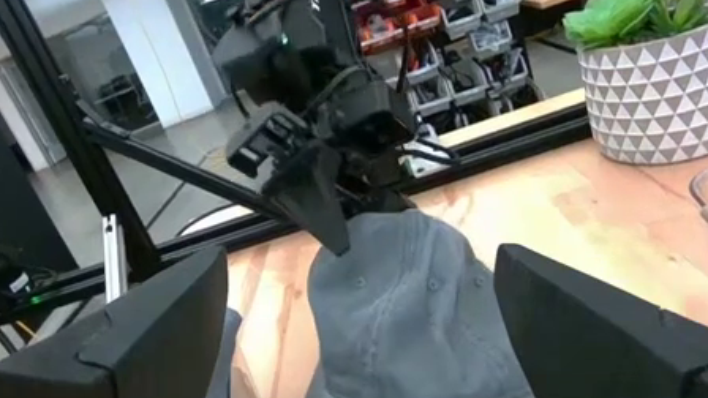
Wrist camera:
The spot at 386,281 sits 13.3 in from the camera.
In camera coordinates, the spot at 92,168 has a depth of 24.2 in.
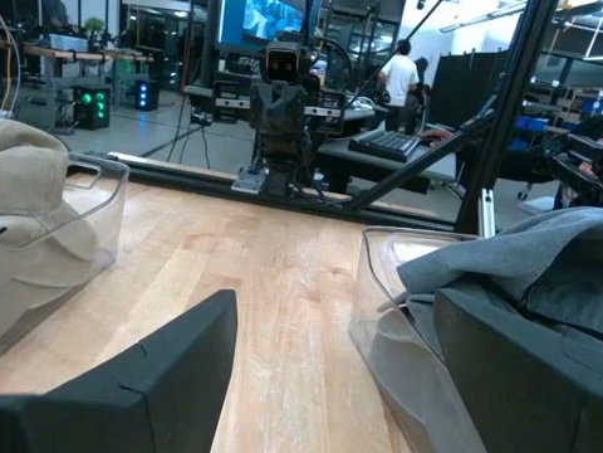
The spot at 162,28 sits 186.9 in from the camera.
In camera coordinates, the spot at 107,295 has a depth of 16.2 in.
